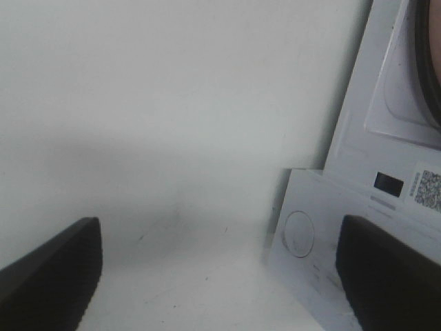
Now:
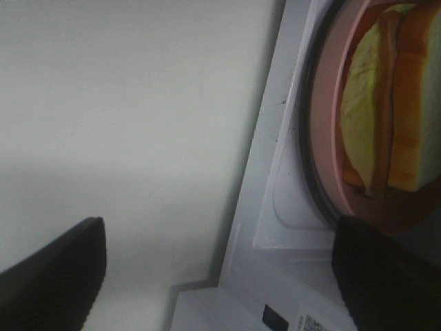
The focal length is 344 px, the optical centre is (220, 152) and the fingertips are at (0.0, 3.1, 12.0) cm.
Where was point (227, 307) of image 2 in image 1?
[339, 179]
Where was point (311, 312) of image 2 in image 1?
[428, 167]
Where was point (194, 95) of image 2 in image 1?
out of view
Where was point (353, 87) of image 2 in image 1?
out of view
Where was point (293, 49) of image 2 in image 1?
out of view
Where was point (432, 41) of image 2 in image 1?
out of view
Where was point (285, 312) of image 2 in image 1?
[399, 174]
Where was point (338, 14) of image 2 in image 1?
out of view
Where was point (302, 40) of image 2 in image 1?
out of view
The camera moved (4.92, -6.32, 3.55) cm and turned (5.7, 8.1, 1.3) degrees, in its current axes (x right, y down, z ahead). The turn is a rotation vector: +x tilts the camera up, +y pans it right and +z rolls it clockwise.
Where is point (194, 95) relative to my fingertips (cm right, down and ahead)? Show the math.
Match in image 1: out of view, so can't triangulate
Depth ≈ 25.6 cm
Right of the camera = (x - centre x) · depth / focal length = (194 - 220) · 25.6 / 344 = -1.9 cm
Down from the camera = (y - centre y) · depth / focal length = (95 - 152) · 25.6 / 344 = -4.2 cm
Offset = (right, down, depth) - fingertips = (-1.9, -4.2, 25.6) - (0.0, 3.1, 12.0) = (-1.9, -7.3, 13.6) cm
Between the fingers? no
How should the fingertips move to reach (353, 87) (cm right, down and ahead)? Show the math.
Match in image 1: out of view, so can't triangulate
Depth ≈ 26.0 cm
Right of the camera ≈ 9.9 cm
Down from the camera ≈ -4.8 cm
Offset = (right, down, depth) - fingertips = (9.9, -4.8, 26.0) - (0.0, 3.1, 12.0) = (9.9, -7.9, 14.0) cm
Between the fingers? no
